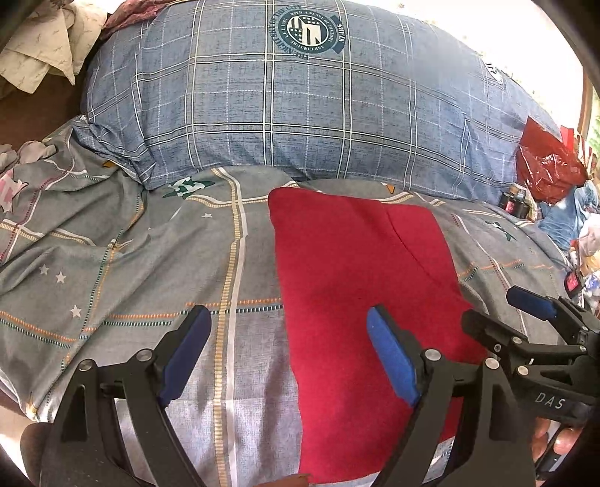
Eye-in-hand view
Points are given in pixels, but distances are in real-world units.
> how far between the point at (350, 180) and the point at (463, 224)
Roughly 23.8 cm.
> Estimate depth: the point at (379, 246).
The camera is 19.7 cm from the point at (379, 246).
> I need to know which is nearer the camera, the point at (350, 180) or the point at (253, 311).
I'd say the point at (253, 311).
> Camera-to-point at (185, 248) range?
The depth is 27.1 cm.
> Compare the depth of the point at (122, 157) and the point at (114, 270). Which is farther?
The point at (122, 157) is more distant.
